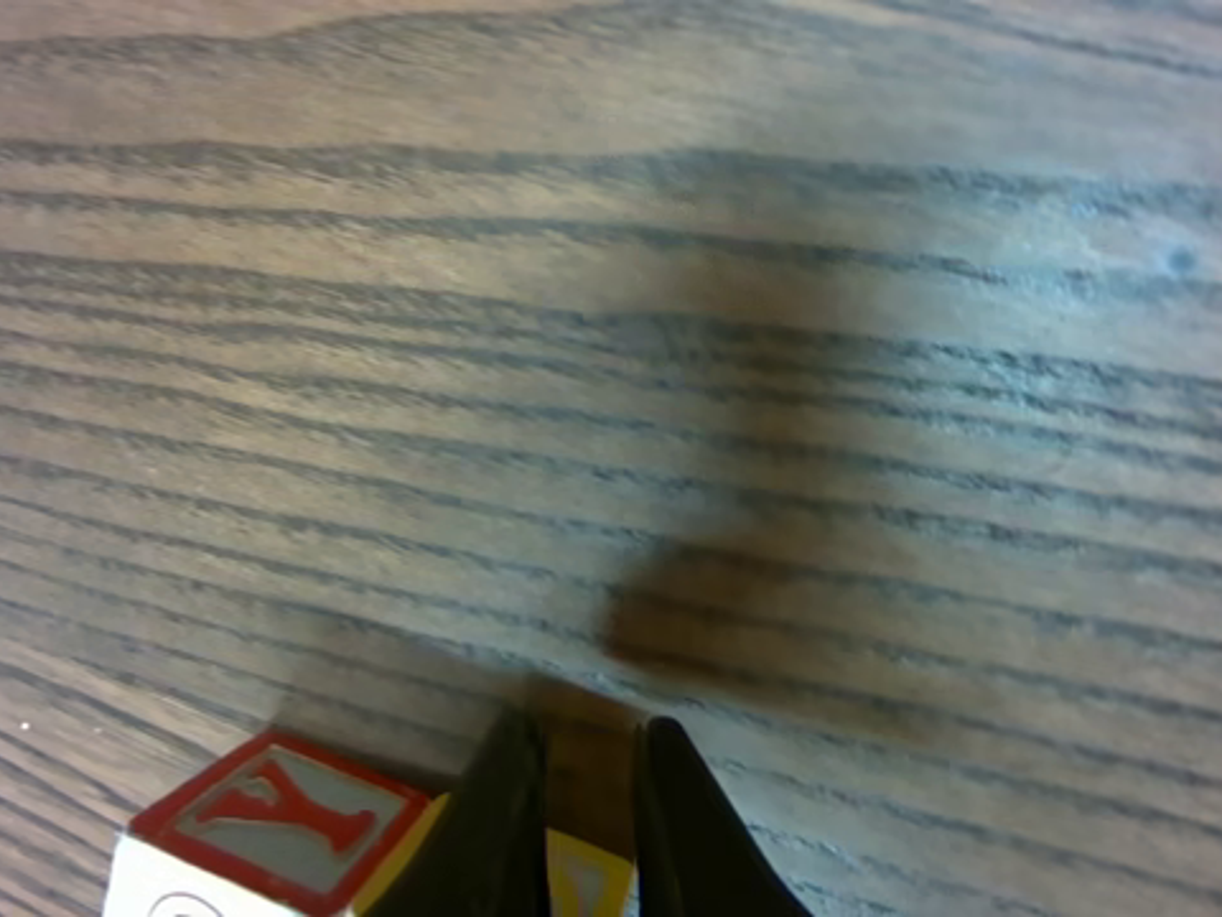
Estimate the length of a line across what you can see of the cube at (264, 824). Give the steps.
True size ≈ 3.5 cm
Opposite edges: (131, 824), (413, 824)
Size in the image = 413 − 131 = 282 px
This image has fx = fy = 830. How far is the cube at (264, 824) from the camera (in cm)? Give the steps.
Depth = focal length × true size ÷ size in the image = 830 × 3.5 ÷ 282 = 10.3 cm
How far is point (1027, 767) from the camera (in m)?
0.104
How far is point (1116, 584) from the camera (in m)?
0.100
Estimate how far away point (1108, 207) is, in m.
0.096
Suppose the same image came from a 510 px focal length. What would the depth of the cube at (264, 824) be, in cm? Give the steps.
Depth = focal length × true size ÷ size in the image = 510 × 3.5 ÷ 282 = 6.3 cm
